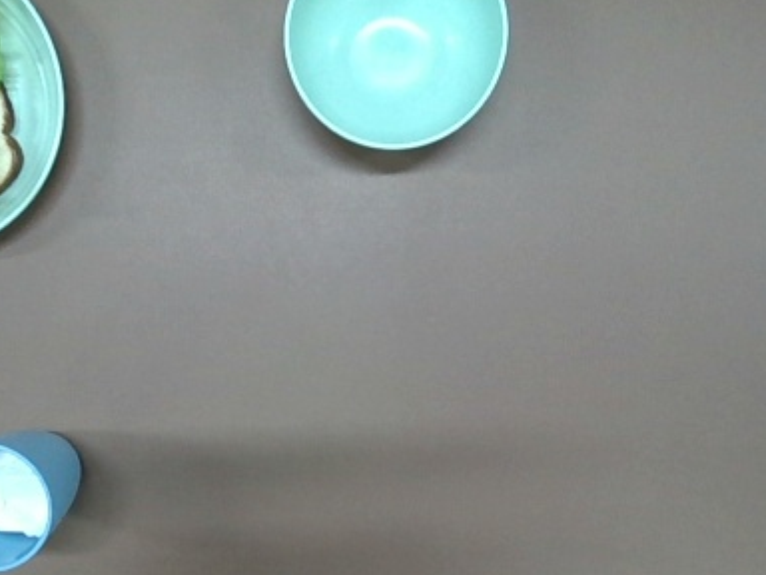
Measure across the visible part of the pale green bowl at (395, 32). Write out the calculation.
Actual size ≈ 13.7 cm
Edge pixels: (284, 32), (507, 32)
Size in pixels = 507 - 284 = 223 px
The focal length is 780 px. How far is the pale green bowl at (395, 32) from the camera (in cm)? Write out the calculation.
Depth = focal length * actual size / size in pixels = 780 * 13.7 / 223 = 47.9 cm
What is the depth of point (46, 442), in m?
0.523
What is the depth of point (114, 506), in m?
0.564
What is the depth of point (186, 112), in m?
0.525
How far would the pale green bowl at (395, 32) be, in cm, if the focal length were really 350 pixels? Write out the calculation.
Depth = focal length * actual size / size in pixels = 350 * 13.7 / 223 = 21.5 cm
